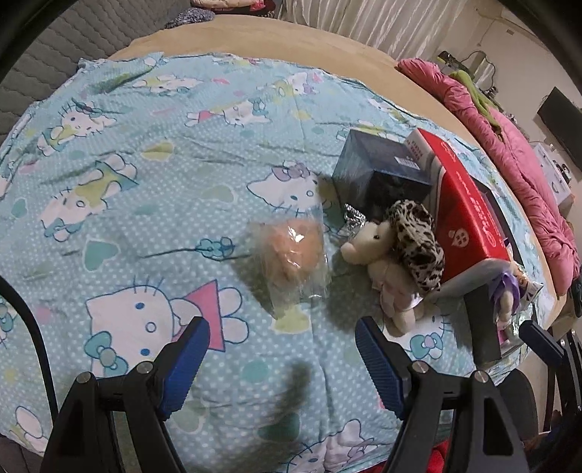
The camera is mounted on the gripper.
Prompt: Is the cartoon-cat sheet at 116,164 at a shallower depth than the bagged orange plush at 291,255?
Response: No.

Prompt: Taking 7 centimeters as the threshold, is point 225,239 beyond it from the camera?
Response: Yes.

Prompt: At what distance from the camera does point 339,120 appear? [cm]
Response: 34.4

